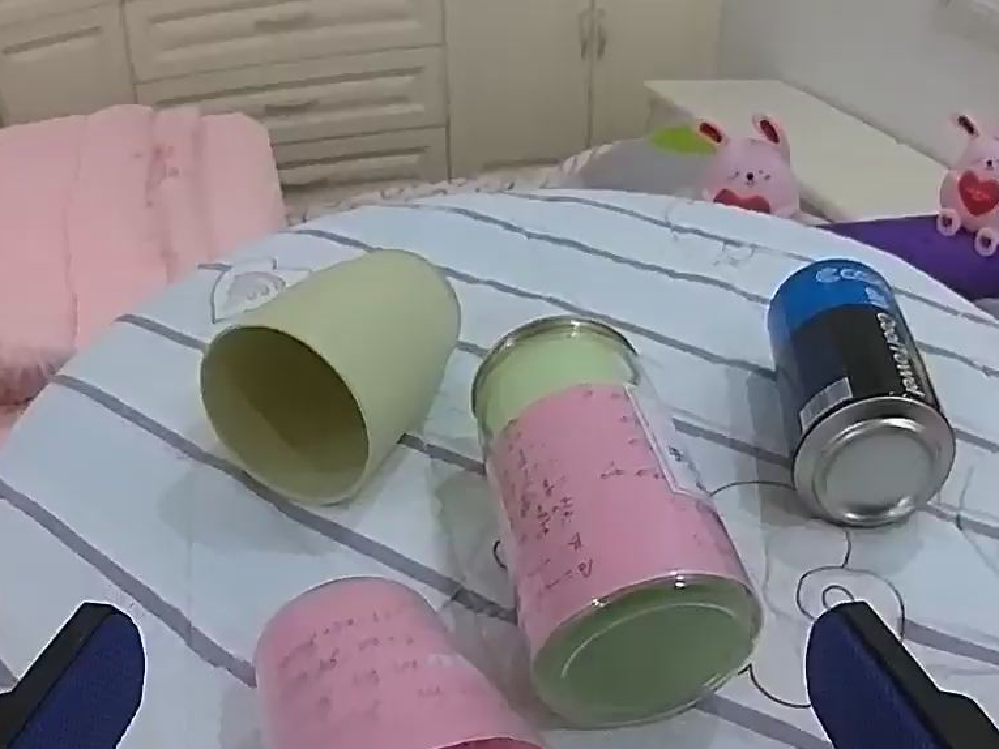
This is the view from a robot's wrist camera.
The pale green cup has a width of 7 centimetres.
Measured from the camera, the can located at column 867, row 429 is 26 centimetres away.
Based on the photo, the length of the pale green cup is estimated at 12 centimetres.
